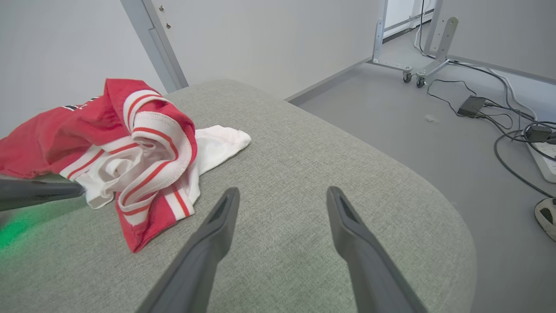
Q: What is the direct line distance between the garment at (143,143) and pixel (258,89) (centimetres)?
A: It's about 26.5 centimeters.
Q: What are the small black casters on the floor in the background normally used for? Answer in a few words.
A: Rolling a stand around
Q: Quick one: depth of the garment at (143,143) (centimetres)?
A: 16.5 centimeters.
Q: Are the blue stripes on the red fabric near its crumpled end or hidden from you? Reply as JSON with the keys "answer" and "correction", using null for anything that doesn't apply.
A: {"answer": null, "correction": "The stripes on the red fabric are white, not blue, and they are visible near its crumpled end."}
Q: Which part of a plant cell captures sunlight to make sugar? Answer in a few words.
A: The chloroplast
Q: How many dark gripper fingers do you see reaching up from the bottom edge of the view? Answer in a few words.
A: Two fingers
Q: Pixel (234,38) — depth (centimetres)?
A: The camera is 67.4 centimeters from pixel (234,38).
